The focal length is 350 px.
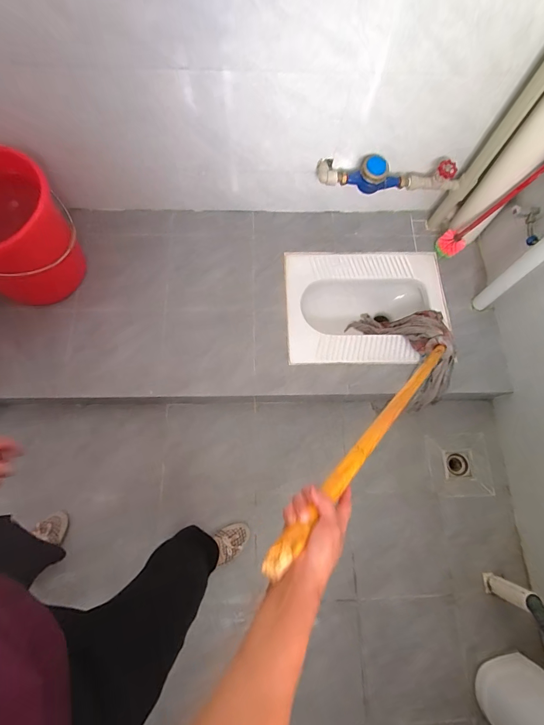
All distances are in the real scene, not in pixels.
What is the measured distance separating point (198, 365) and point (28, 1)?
90.6cm

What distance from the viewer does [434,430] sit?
1.257 m

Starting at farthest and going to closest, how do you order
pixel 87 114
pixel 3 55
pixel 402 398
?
pixel 87 114 → pixel 3 55 → pixel 402 398

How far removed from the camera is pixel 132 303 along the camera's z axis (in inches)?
48.34

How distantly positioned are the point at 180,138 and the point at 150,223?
0.340m

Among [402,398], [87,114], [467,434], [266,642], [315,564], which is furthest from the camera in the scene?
[467,434]

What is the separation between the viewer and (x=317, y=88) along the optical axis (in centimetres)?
94.1

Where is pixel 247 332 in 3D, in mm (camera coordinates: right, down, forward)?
(-83, -102, 1192)

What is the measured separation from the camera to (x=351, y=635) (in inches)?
42.46

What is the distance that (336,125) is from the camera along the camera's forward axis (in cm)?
104.1

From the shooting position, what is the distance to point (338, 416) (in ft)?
3.964

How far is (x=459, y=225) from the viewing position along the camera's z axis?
1.242 metres

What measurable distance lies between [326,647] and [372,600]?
0.198m

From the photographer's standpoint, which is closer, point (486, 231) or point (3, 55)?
point (3, 55)

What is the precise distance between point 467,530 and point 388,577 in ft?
0.999

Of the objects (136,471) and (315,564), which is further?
(136,471)

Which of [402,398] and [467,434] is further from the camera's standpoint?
[467,434]

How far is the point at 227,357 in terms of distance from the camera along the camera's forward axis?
1.158 meters

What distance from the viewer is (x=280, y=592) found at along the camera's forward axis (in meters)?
0.374

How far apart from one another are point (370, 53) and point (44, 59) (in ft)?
2.601

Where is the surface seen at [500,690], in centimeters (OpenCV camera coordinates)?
(64.7, 92.6, 98.2)

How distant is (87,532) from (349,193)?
1461 mm

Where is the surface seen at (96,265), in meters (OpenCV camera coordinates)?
(-0.635, -0.351, 1.257)
